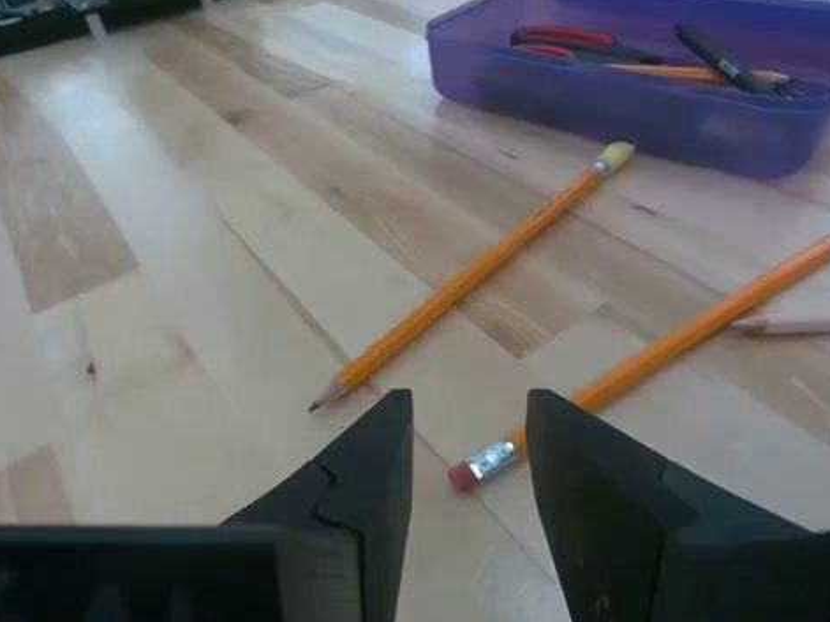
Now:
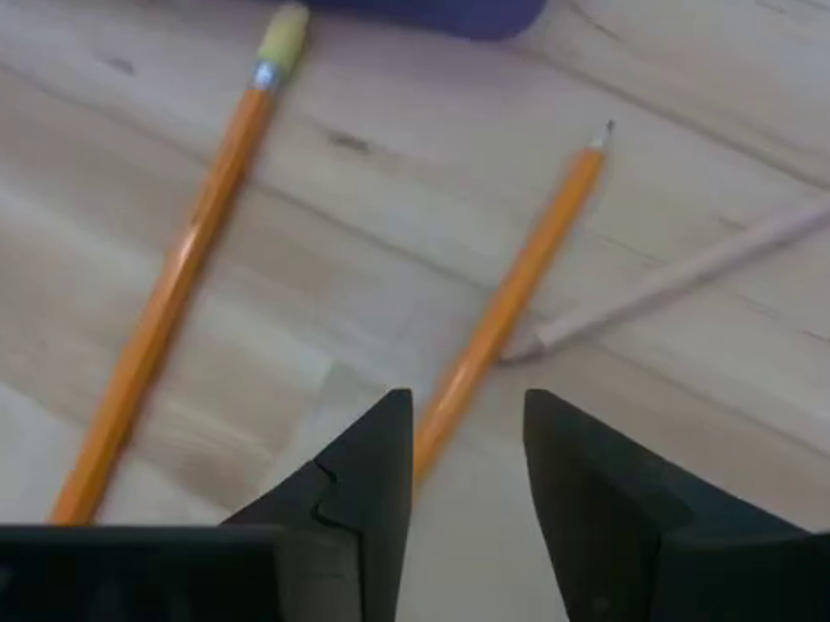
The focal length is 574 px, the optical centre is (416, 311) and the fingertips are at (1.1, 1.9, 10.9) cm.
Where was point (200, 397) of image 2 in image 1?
[510, 297]
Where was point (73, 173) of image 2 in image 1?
[470, 192]
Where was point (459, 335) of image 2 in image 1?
[697, 309]
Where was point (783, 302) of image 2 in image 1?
out of view
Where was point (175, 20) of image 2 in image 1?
[550, 144]
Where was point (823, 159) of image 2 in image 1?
out of view
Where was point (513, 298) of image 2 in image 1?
[746, 295]
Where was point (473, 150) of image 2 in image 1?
[732, 227]
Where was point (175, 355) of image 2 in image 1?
[500, 275]
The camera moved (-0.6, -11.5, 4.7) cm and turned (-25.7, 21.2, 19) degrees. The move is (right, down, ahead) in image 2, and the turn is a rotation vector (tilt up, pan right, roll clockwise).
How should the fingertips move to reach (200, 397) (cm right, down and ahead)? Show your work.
In image 1: (510, 297)
Lens distortion: small
Corrected for the turn = (510, 297) rotated by (25.7, -21.2, -19) degrees = (234, 20)
Shift in y = 20 − 397 = -377 px
Pixels from centre = 20 − 311 = -291 px
Depth = (focal length × move down − pixels from centre × move ahead) / shift = (574 × (-11.5) − (-291) × 4.7) / (-377) = (-6601 − (-1367.7)) / (-377) = -5233.3 / (-377) = 13.9 cm
Right of the camera = (x − centre x) × depth / focal length = (200 − 416) × 13.9 / 574 = -5.2 cm
Down from the camera = (y − centre y) × depth / focal length = (397 − 311) × 13.9 / 574 = 2.1 cm
From the fingertips = (right, down, depth) − fingertips = (-5.2, 2.1, 13.9) − (1.1, 1.9, 10.9) = (-6.3, 0.2, 3.0) cm
Between the fingers? no
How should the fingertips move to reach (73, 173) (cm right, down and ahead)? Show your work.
In image 1: (470, 192)
Lens distortion: small
Corrected for the turn = (470, 192) rotated by (25.7, -21.2, -19) degrees = (131, -117)
Shift in y = -117 − 173 = -290 px
Pixels from centre = -117 − 311 = -428 px
Depth = (focal length × move down − pixels from centre × move ahead) / shift = (574 × (-11.5) − (-428) × 4.7) / (-290) = (-6601 − (-2011.6)) / (-290) = -4589.4 / (-290) = 15.8 cm
Right of the camera ≈ -9.6 cm
Down from the camera ≈ -3.9 cm
From the fingertips = (right, down, depth) − fingertips = (-9.6, -3.9, 15.8) − (1.1, 1.9, 10.9) = (-10.7, -5.8, 4.9) cm
Between the fingers? no
